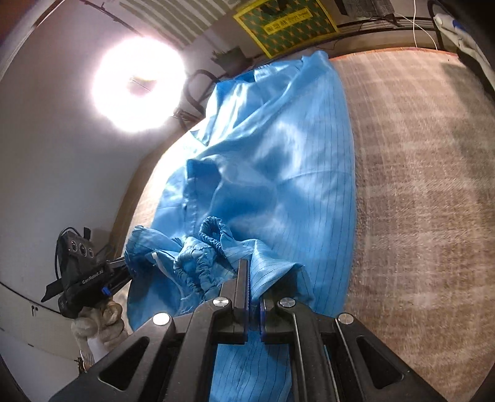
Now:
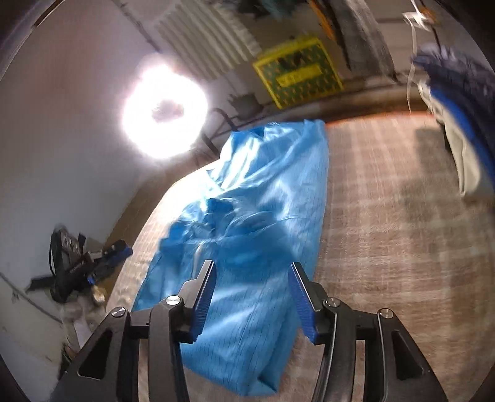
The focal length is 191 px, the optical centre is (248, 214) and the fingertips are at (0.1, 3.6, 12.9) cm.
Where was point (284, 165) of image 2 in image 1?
[284, 103]
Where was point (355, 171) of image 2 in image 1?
[385, 105]
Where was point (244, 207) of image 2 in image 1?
[233, 166]
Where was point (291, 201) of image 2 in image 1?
[302, 149]
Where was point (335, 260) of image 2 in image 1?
[382, 237]
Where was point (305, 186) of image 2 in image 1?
[319, 124]
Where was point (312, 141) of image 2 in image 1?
[316, 71]
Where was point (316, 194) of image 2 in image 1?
[339, 134]
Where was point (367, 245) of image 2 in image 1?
[426, 212]
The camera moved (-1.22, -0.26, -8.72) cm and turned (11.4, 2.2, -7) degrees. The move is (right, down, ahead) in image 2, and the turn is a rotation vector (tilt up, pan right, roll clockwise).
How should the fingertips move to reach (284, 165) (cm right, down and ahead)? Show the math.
Match in image 1: (284, 103)
Lens distortion: too large to triangulate
Depth by eye ≈ 30.2 cm
Right of the camera ≈ 6.0 cm
Down from the camera ≈ -8.1 cm
Offset = (right, down, depth) − fingertips = (6.0, -8.1, 30.2) − (0.1, 3.6, 12.9) = (5.9, -11.7, 17.3) cm
Between the fingers? no
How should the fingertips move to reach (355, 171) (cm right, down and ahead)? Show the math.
Match in image 1: (385, 105)
Lens distortion: too large to triangulate
Depth by eye ≈ 24.6 cm
Right of the camera ≈ 16.0 cm
Down from the camera ≈ -6.4 cm
Offset = (right, down, depth) − fingertips = (16.0, -6.4, 24.6) − (0.1, 3.6, 12.9) = (15.9, -10.0, 11.7) cm
Between the fingers? no
